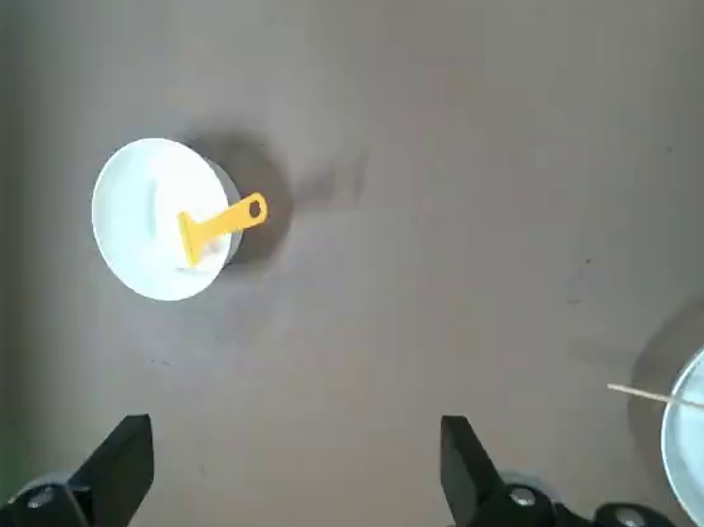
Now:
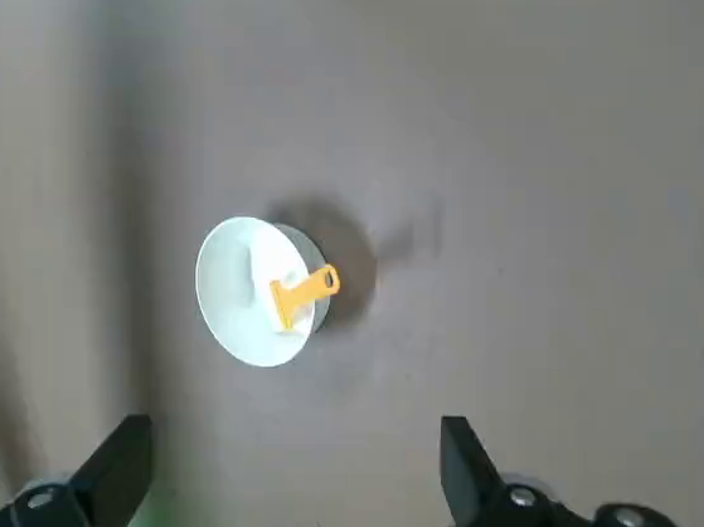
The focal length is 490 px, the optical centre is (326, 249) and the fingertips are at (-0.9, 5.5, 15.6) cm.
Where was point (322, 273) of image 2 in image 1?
[247, 202]
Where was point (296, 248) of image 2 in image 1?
[216, 176]
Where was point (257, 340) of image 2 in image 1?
[156, 273]
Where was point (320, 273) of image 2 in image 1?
[245, 202]
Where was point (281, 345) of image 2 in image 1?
[183, 280]
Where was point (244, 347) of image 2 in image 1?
[142, 280]
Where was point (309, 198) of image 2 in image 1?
[230, 129]
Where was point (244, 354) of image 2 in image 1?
[141, 286]
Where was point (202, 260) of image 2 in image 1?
[102, 183]
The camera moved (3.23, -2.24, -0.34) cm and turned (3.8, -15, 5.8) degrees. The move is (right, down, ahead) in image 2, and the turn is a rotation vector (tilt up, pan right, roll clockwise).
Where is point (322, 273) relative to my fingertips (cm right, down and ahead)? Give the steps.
Match in image 1: (247, 202)
Lens distortion: small
With the camera's turn undone = (247, 202) rotated by (-3.8, 15, -5.8) degrees = (373, 237)
Shift in x = 373 - 322 = 51 px
Pixels from centre = 373 - 326 = 47 px
Depth = (focal length * move right - pixels from centre * move ahead) / shift = (490 * 3.23 - 47 * (-0.34)) / 51 = (1582.7 - (-15.98)) / 51 = 1598.68 / 51 = 31.3 cm
Right of the camera = (x - centre x) * depth / focal length = (322 - 326) * 31.3 / 490 = -0.3 cm
Down from the camera = (y - centre y) * depth / focal length = (273 - 249) * 31.3 / 490 = 1.5 cm
From the fingertips = (right, down, depth) - fingertips = (-0.3, 1.5, 31.3) - (-0.9, 5.5, 15.6) = (0.6, -4.0, 15.7) cm
Between the fingers? no
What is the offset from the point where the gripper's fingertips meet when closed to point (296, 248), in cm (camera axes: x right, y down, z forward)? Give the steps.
Match in image 1: (216, 176)
Lens distortion: small
With the camera's turn undone = (216, 176) rotated by (-3.8, 15, -5.8) degrees = (341, 215)
Shift in x = 341 - 296 = 45 px
Pixels from centre = 341 - 326 = 15 px
Depth = (focal length * move right - pixels from centre * move ahead) / shift = (490 * 3.23 - 15 * (-0.34)) / 45 = (1582.7 - (-5.1)) / 45 = 1587.8 / 45 = 35.3 cm
Right of the camera = (x - centre x) * depth / focal length = (296 - 326) * 35.3 / 490 = -2.2 cm
Down from the camera = (y - centre y) * depth / focal length = (248 - 249) * 35.3 / 490 = -0.1 cm
From the fingertips = (right, down, depth) - fingertips = (-2.2, -0.1, 35.3) - (-0.9, 5.5, 15.6) = (-1.3, -5.6, 19.7) cm
Between the fingers? no
